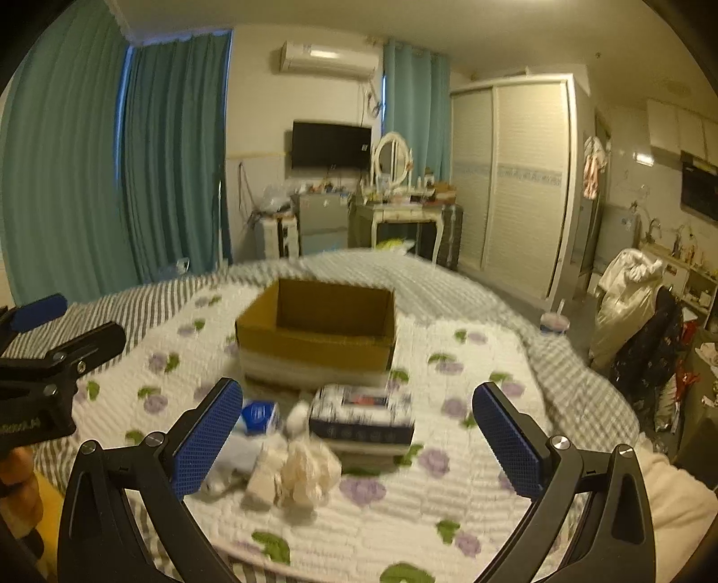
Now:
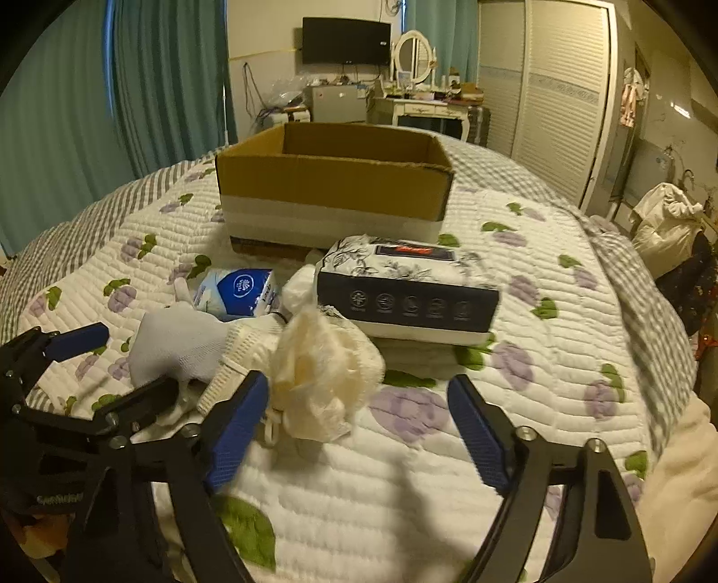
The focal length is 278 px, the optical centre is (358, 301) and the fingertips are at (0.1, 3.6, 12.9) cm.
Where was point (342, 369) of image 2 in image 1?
[318, 475]
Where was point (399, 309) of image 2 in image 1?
[354, 437]
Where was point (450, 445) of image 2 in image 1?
[386, 508]
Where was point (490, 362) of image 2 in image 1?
[415, 462]
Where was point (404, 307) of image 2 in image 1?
[357, 436]
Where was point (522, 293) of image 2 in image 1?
[453, 410]
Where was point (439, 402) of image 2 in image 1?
[379, 485]
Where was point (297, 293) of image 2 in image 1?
[295, 423]
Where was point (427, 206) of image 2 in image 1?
[378, 365]
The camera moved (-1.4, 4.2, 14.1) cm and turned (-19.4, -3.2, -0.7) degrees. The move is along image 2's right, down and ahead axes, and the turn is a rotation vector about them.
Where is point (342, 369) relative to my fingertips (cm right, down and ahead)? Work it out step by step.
In image 1: (318, 475)
Lens distortion: too large to triangulate
Depth ≈ 10.8 cm
Right of the camera = (x − centre x) × depth / focal length = (342 − 358) × 10.8 / 278 = -0.6 cm
Down from the camera = (y − centre y) × depth / focal length = (369 − 301) × 10.8 / 278 = 2.6 cm
From the fingertips = (right, down, depth) − fingertips = (-0.6, 2.6, 10.8) − (0.1, 3.6, 12.9) = (-0.7, -1.0, -2.1) cm
If I closed now, would that point be between the fingertips? maybe
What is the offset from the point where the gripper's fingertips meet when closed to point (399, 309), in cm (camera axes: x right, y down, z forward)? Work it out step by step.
In image 1: (354, 437)
Lens distortion: small
Corrected for the turn = (354, 437) rotated by (19.4, 3.2, 0.7) degrees = (368, 334)
Disparity in x = 368 − 399 = -31 px
Pixels from centre = 368 − 358 = 10 px
Depth = (focal length × move right − pixels from centre × move ahead) / disparity = (278 × (-1.4) − 10 × 14.1) / (-31) = (-389.2 − 141) / (-31) = -530.2 / (-31) = 17.1 cm
Right of the camera = (x − centre x) × depth / focal length = (399 − 358) × 17.1 / 278 = 2.5 cm
Down from the camera = (y − centre y) × depth / focal length = (309 − 301) × 17.1 / 278 = 0.5 cm
From the fingertips = (right, down, depth) − fingertips = (2.5, 0.5, 17.1) − (0.1, 3.6, 12.9) = (2.4, -3.1, 4.2) cm
If I closed now, would that point be between the fingertips? no
